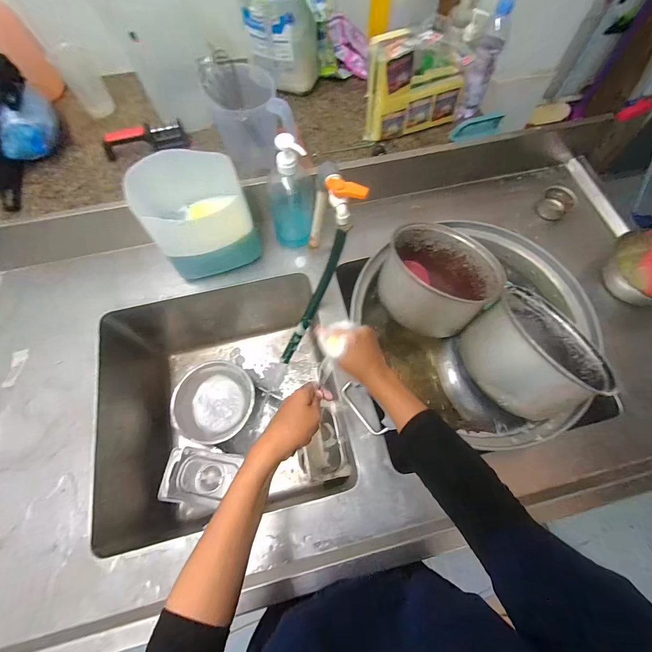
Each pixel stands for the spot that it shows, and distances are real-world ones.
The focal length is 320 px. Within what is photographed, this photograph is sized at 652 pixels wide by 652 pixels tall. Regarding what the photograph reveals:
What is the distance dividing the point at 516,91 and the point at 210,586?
58.06 inches

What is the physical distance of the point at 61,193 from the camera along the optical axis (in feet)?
2.58

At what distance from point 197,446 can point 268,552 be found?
0.34 m

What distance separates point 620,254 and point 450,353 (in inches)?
16.62

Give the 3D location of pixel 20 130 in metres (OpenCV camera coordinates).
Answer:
(-0.726, -0.465, 0.761)

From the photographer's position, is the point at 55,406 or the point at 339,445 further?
the point at 339,445

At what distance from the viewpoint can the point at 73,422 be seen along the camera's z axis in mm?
594

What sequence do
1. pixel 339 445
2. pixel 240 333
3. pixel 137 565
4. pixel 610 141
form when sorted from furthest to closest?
pixel 610 141, pixel 240 333, pixel 339 445, pixel 137 565

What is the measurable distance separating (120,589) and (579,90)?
80.67 inches

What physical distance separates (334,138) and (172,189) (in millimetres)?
458

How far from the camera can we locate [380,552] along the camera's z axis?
51.3 centimetres

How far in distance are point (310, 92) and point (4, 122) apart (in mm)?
757

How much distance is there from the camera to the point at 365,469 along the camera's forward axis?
564 millimetres

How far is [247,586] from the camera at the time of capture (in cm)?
48.9

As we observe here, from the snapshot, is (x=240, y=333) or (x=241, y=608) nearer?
(x=241, y=608)

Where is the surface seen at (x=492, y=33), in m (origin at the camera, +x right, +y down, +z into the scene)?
(0.375, -0.661, 0.722)

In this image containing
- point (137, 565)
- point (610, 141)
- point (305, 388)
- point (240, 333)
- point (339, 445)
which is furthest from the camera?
point (610, 141)

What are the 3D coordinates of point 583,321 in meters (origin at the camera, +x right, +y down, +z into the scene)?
(0.516, -0.010, 0.640)

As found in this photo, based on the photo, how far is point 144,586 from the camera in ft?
1.60

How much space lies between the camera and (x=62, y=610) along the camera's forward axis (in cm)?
48.8

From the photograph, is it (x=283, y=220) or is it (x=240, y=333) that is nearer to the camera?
(x=283, y=220)

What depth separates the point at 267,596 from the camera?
0.49m

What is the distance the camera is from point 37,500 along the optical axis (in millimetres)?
541
